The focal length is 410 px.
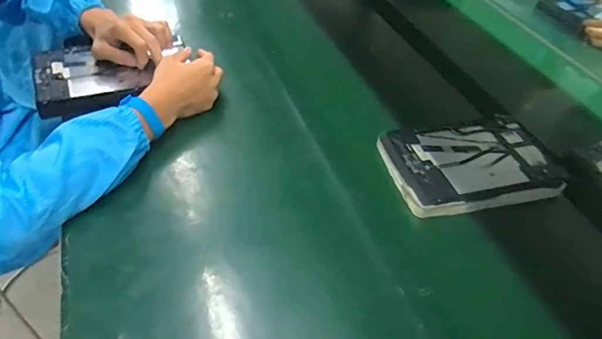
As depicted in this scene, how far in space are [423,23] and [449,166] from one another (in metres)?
0.913

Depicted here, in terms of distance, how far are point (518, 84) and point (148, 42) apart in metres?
1.026

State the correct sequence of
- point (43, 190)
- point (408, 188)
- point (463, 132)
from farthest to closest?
point (463, 132) > point (408, 188) > point (43, 190)

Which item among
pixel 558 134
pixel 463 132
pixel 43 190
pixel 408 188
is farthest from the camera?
pixel 558 134

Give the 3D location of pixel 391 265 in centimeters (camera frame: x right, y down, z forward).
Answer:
(10.8, 11.5, 49.4)

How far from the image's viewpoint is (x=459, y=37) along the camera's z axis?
4.319 ft

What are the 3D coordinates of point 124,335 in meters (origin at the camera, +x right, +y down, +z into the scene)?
(-0.175, 0.165, 0.410)

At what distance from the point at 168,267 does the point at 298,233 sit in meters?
0.160

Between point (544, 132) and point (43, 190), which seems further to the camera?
point (544, 132)

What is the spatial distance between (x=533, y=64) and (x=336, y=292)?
1.016 m

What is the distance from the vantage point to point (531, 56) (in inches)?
45.65

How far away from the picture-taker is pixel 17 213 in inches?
17.55

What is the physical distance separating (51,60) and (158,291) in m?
0.458

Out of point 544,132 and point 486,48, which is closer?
point 544,132

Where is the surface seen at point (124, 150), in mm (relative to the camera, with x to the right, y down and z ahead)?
(-221, -24, 519)

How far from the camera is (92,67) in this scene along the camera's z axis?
2.225 feet

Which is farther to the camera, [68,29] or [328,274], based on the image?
[68,29]

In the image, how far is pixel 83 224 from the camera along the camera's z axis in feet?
1.629

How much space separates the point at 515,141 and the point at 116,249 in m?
0.613

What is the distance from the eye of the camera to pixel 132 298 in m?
0.438

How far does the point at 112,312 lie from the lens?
1.396ft

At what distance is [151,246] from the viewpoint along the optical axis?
0.490 meters

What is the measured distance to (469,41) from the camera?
129.8 cm
